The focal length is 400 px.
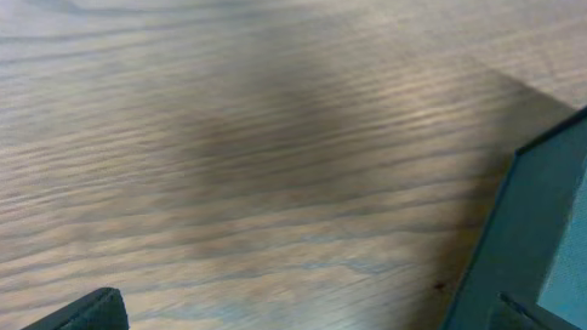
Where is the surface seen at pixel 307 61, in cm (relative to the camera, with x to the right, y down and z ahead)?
(1.0, -7.1, 27.0)

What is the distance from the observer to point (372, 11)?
11.15 inches

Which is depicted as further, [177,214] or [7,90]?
[7,90]

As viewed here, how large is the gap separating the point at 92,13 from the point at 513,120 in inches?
11.77

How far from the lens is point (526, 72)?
0.269 metres

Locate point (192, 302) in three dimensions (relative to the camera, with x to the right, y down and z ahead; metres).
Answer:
(-0.058, 0.078, 0.224)

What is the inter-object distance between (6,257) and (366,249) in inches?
8.32

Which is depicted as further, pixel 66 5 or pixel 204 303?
pixel 66 5

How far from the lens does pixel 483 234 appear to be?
233 millimetres

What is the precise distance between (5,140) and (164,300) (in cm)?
14.6

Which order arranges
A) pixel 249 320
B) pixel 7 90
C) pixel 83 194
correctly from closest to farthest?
pixel 249 320
pixel 83 194
pixel 7 90

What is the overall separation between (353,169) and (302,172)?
0.032 m

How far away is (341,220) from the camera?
0.782 feet

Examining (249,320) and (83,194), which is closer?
(249,320)

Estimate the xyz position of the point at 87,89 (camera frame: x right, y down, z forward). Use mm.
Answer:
(-136, -50, 264)

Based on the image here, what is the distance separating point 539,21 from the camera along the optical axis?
28.2 centimetres

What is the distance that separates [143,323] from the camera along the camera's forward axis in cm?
22.1

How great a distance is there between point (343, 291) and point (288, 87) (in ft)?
0.441

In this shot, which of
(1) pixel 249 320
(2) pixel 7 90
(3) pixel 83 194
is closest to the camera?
(1) pixel 249 320

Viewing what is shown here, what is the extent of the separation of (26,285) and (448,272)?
0.245 m

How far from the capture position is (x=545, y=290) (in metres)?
0.145

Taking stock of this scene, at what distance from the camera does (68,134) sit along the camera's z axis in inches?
10.00

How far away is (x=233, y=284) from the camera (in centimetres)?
22.7
